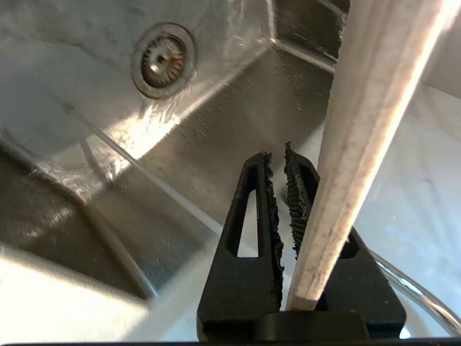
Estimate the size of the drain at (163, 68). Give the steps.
Physical size ≈ 11.2 cm
Endpoints: (163, 23), (163, 97)
Size in pixels = 97 − 23 = 74 px
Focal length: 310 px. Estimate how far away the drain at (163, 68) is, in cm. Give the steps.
Distance from the camera = focal length × physical size ÷ size in pixels = 310 × 11.2 ÷ 74 = 46.9 cm
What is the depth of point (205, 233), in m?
0.451
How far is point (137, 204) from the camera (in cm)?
48.3
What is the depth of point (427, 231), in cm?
50.3
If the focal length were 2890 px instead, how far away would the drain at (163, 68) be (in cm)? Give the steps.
Distance from the camera = focal length × physical size ÷ size in pixels = 2890 × 11.2 ÷ 74 = 437.4 cm
